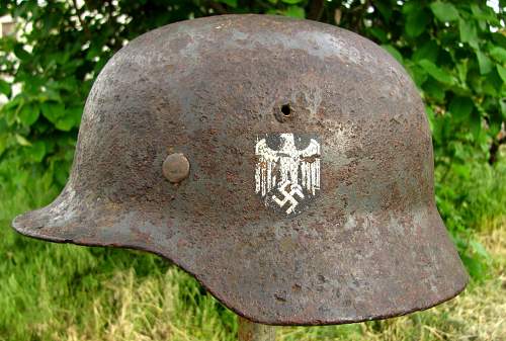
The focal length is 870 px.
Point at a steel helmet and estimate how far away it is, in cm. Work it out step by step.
Pixel: (262, 170)
Endpoints: (83, 115), (444, 228)
Size in pixels = sqrt((444 - 83)^2 + (228 - 115)^2) = 378 px
Real size: about 25.5 cm
Distance = focal length * real size / size in pixels = 870 * 25.5 / 378 = 58.7 cm
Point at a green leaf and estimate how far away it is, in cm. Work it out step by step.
Pixel: (436, 72)
Endpoints: (420, 61), (452, 83)
Size in pixels = sqrt((452 - 420)^2 + (83 - 61)^2) = 39 px
Real size: about 3.8 cm
Distance = focal length * real size / size in pixels = 870 * 3.8 / 39 = 84.8 cm
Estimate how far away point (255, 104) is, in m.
0.573
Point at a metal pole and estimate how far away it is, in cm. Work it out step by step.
Pixel: (255, 331)
Endpoints: (239, 328), (275, 335)
Size in pixels = sqrt((275 - 239)^2 + (335 - 328)^2) = 37 px
Real size: about 3.1 cm
Distance = focal length * real size / size in pixels = 870 * 3.1 / 37 = 72.9 cm
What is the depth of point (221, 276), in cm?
56.2
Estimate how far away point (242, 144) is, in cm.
57.2
